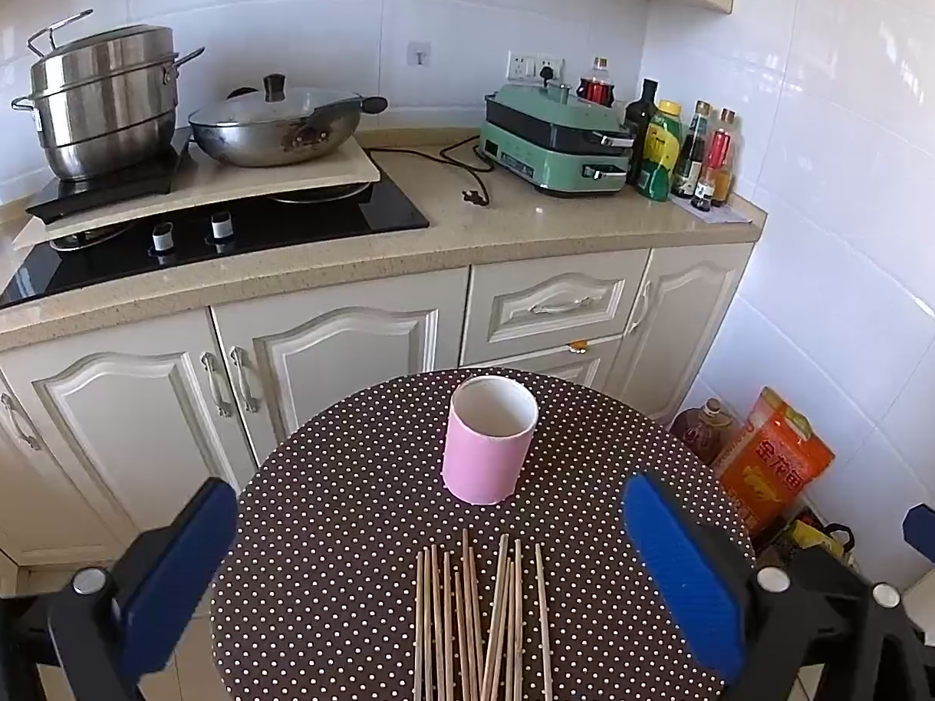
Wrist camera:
In the real world, how wide is the pink cup? Answer in centimetres. 7.9 centimeters
What's the overall length of the pink cup? Answer in centimetres. 13.4 centimeters
How far into the scene is the chopsticks, counting from the camera? Answer in centimetres. 32.8 centimeters
what is distance between the chopsticks at (479, 666) and the round table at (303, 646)
Answer in centimetres. 15.2 centimeters
